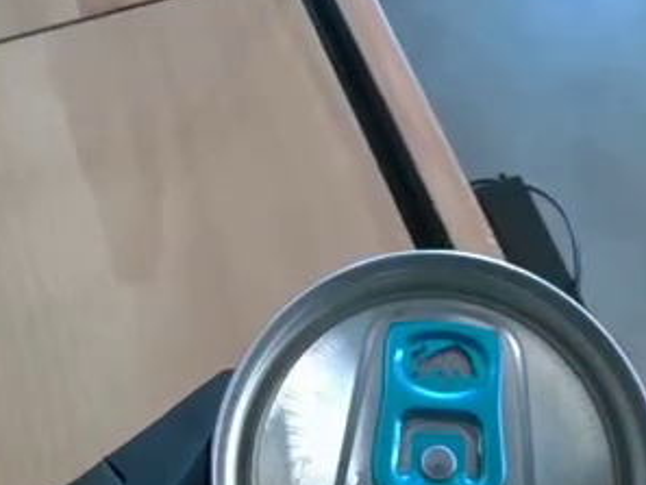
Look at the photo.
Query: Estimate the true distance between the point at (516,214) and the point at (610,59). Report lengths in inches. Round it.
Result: 34 in
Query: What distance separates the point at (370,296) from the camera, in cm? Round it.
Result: 9 cm
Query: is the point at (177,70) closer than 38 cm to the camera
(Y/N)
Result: Y
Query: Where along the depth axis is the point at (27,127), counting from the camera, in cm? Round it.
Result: 28 cm
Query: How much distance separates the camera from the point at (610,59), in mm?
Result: 1436 mm
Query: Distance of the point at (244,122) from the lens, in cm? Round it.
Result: 29 cm
